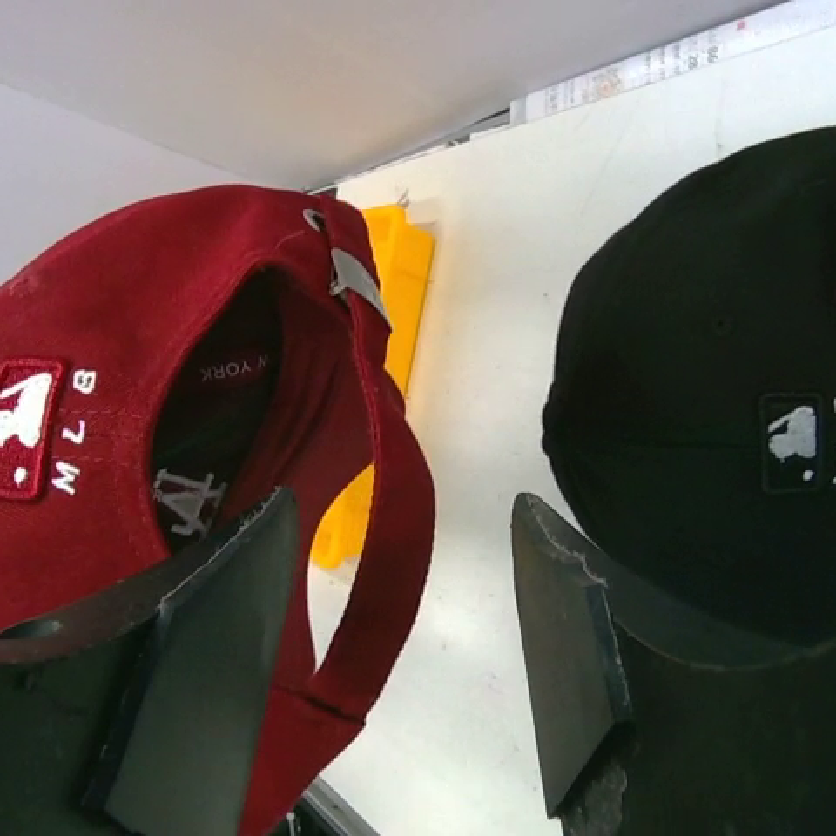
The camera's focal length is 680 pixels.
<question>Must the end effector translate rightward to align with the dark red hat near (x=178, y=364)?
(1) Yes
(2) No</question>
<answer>(2)</answer>
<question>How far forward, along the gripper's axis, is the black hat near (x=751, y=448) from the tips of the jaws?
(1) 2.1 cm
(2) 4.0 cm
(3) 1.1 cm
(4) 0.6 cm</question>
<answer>(2)</answer>
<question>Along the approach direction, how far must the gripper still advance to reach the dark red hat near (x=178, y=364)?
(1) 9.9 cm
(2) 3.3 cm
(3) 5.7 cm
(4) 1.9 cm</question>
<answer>(4)</answer>
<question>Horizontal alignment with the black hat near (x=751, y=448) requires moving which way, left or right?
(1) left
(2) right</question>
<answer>(2)</answer>
